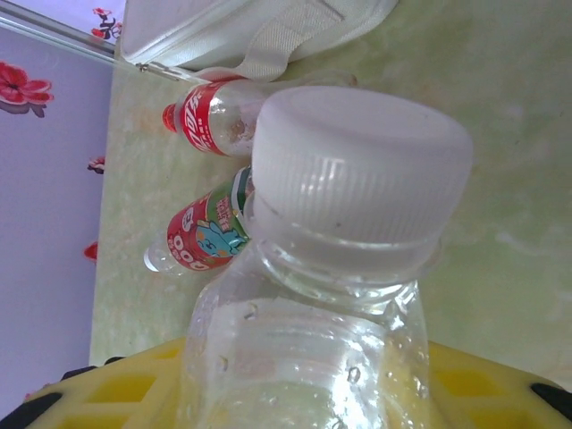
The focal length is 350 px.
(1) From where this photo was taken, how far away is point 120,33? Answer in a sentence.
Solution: I'd say 65.5 centimetres.
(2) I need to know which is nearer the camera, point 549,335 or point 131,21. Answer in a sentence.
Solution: I'd say point 549,335.
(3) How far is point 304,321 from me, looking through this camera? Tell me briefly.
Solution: 7.9 centimetres or so.
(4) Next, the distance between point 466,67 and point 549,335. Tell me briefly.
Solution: Straight line: 14.1 centimetres.
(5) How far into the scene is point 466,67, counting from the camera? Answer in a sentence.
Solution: That's 19.0 centimetres.
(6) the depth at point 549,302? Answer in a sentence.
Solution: Point 549,302 sits about 15.6 centimetres away.
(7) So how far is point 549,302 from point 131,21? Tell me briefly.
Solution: Straight line: 37.0 centimetres.
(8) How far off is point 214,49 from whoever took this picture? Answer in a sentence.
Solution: Its depth is about 26.5 centimetres.
